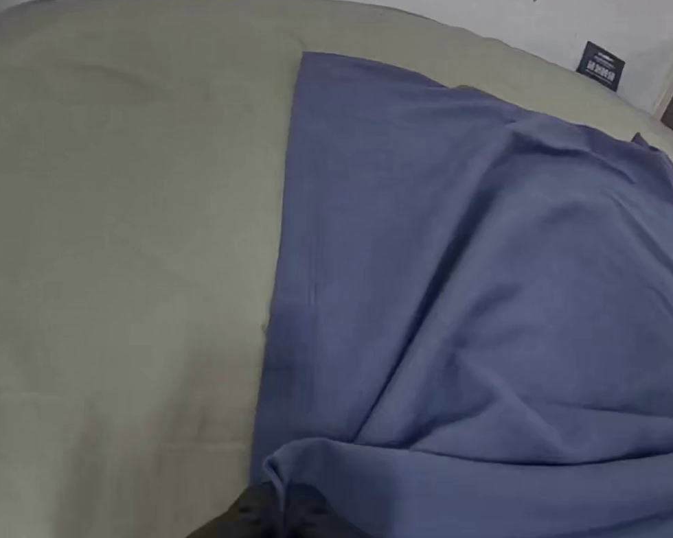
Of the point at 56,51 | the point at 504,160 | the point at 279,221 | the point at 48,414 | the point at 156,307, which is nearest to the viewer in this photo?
the point at 48,414

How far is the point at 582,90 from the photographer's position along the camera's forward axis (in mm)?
764

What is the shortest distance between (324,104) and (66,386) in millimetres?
283

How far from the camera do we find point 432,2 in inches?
36.07

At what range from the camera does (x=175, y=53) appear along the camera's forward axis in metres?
0.38

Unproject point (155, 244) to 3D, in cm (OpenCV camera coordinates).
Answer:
(-9.4, -1.5, 19.0)

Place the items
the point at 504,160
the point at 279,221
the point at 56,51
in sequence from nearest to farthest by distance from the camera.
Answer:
the point at 279,221 < the point at 504,160 < the point at 56,51

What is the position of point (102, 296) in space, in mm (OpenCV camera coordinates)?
(-111, 10, 164)

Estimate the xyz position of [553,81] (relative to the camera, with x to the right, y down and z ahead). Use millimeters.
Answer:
(474, -415, 713)

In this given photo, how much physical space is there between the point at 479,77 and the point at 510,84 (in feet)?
0.23

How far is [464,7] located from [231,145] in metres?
1.03

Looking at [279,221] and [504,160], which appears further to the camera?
[504,160]

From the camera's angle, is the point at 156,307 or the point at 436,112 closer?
the point at 156,307

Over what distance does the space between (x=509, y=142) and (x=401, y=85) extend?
114 mm

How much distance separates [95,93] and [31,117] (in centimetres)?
6.4

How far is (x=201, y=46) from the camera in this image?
0.41m

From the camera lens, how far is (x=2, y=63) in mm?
366

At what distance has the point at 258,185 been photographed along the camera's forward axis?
9.27 inches

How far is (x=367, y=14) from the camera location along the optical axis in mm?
747

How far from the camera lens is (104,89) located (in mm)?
305

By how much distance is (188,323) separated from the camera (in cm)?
16.5

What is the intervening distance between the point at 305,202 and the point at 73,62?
37.9 centimetres

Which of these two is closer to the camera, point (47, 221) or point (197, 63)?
point (47, 221)
